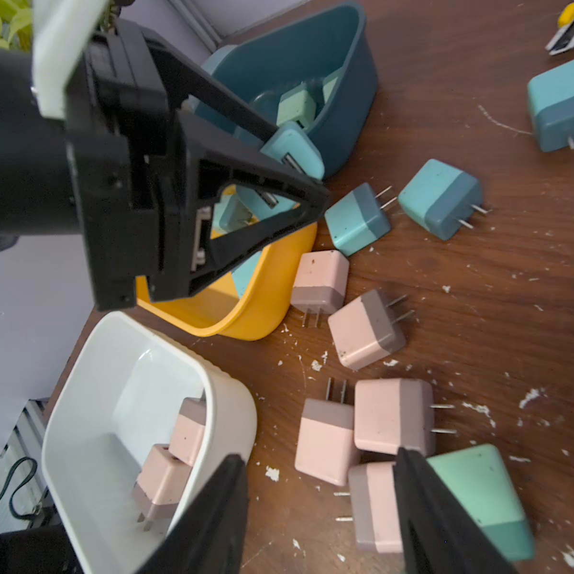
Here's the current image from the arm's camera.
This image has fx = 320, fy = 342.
To touch the pink plug seen at <375, 507> and then the mint green plug seen at <482, 482>, should the gripper travel to the right or left?
Right.
In standard pixel coordinates, does the mint green plug seen at <482, 482> have a smaller x-coordinate than the pink plug seen at <375, 507>?
No.
